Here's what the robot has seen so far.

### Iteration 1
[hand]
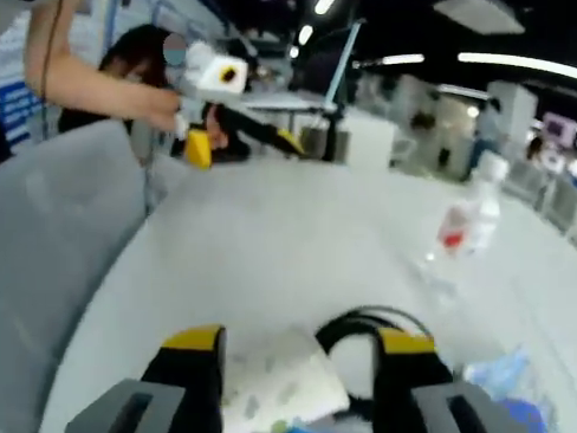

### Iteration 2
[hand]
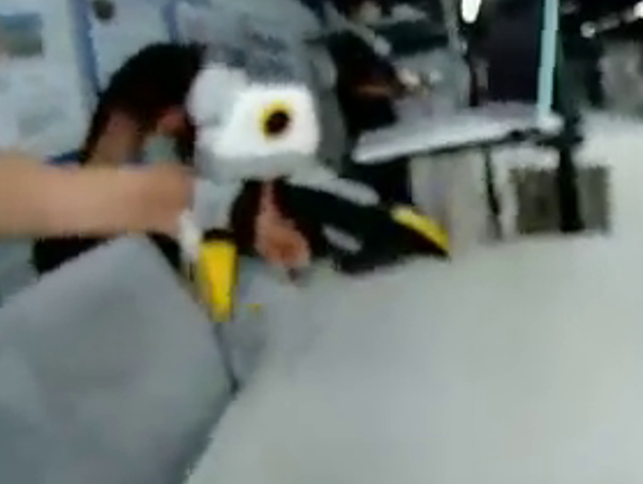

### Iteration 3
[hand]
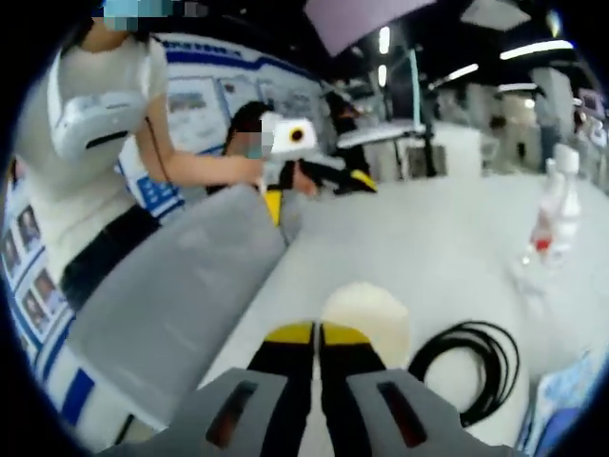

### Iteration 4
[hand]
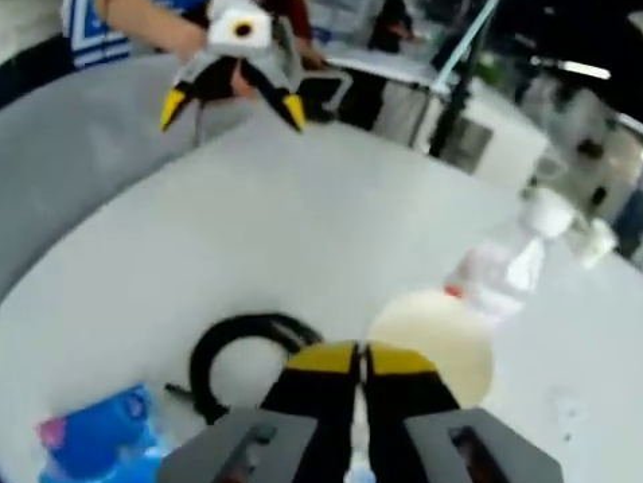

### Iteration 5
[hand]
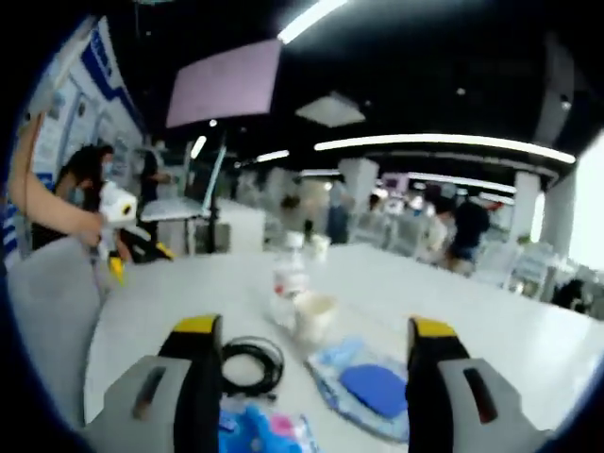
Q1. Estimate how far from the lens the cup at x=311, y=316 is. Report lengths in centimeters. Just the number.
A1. 28.3

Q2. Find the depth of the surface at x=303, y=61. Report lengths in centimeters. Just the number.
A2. 198.7

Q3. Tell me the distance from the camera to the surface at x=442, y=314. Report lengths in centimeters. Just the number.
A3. 41.6

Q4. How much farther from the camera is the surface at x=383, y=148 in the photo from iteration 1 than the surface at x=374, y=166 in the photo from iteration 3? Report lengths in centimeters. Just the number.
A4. 26.9

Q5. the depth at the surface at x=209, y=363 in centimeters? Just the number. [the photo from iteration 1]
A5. 7.6

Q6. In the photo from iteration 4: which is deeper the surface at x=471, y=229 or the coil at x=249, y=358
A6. surface at x=471, y=229

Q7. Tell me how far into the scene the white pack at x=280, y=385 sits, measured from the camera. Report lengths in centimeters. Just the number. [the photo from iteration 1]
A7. 10.7

